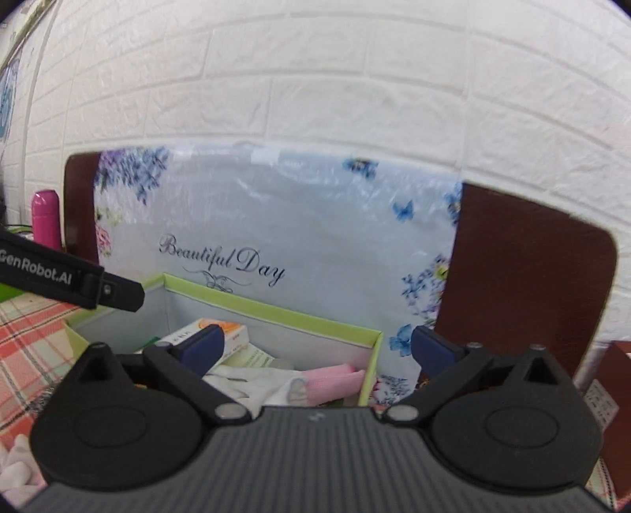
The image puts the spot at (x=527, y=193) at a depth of 22.8cm.
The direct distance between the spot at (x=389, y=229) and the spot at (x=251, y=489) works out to 24.0cm.
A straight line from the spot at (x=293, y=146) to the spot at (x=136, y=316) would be 26.4cm long.
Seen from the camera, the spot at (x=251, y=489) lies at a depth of 3.5cm.
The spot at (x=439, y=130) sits 24.2cm from the camera.
